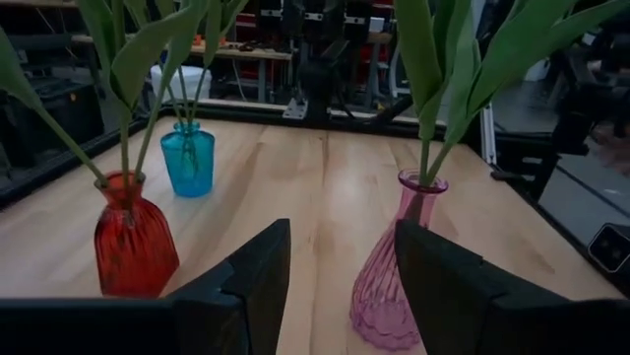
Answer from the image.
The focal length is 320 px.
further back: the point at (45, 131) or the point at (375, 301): the point at (45, 131)
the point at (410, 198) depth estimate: 8.0 inches
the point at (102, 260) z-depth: 10.9 inches
